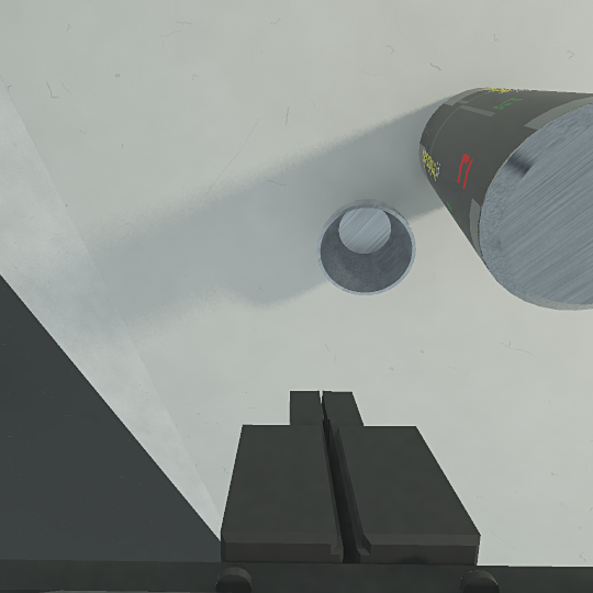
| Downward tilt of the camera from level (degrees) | 61° |
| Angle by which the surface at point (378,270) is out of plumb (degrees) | 14° |
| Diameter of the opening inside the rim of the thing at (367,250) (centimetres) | 4.6 centimetres |
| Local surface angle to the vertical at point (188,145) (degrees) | 90° |
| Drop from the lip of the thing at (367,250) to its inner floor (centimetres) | 3.6 centimetres |
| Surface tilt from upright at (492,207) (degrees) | 45° |
